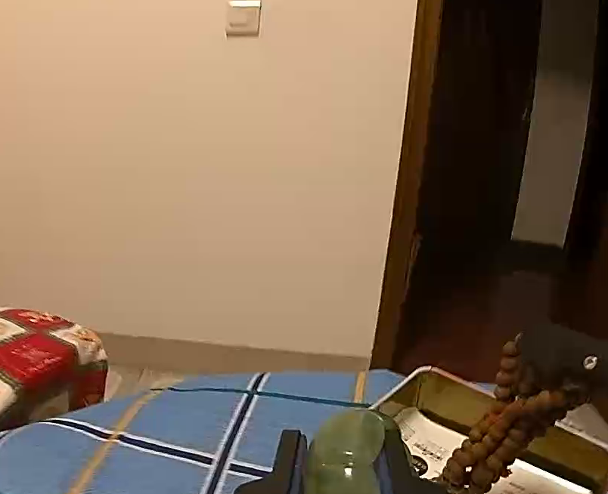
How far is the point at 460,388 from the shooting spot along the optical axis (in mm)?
290

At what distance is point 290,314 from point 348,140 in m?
0.535

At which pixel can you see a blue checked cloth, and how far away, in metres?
(67, 485), 0.233 metres

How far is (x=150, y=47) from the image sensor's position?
1156mm

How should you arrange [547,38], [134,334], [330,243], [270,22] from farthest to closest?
1. [547,38]
2. [134,334]
3. [330,243]
4. [270,22]

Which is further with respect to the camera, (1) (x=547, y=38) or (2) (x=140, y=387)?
(1) (x=547, y=38)

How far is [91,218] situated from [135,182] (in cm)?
18.5

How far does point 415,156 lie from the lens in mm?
1229

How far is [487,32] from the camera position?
8.282 ft

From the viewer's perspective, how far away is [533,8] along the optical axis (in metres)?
2.437

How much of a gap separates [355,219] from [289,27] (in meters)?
0.560

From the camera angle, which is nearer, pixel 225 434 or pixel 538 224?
pixel 225 434

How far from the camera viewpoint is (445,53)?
258.7 centimetres

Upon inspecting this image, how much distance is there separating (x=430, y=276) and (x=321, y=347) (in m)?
1.233

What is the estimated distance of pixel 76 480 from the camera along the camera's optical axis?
9.40 inches

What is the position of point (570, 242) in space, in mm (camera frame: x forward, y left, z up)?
(2888, -1849, 95)

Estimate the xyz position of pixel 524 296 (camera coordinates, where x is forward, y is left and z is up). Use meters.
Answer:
(2.328, -1.196, -0.241)

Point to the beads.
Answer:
(498, 439)

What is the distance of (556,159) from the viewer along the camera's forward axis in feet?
8.986

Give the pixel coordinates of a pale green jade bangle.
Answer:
[343, 485]
